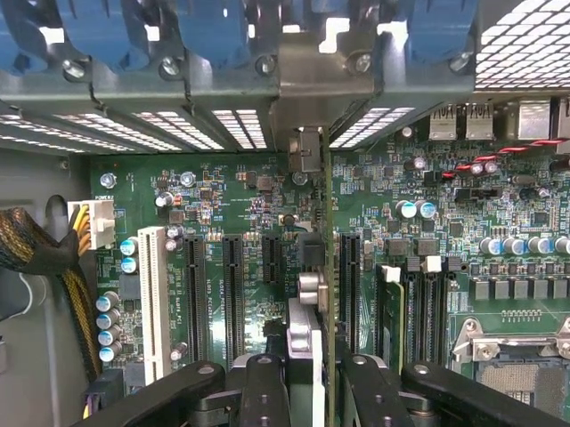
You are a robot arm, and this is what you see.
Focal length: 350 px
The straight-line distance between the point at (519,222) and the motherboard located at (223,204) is 159 mm.
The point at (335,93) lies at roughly 76 mm from the camera.
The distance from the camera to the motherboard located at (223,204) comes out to 185 mm.
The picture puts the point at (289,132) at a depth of 119 mm.
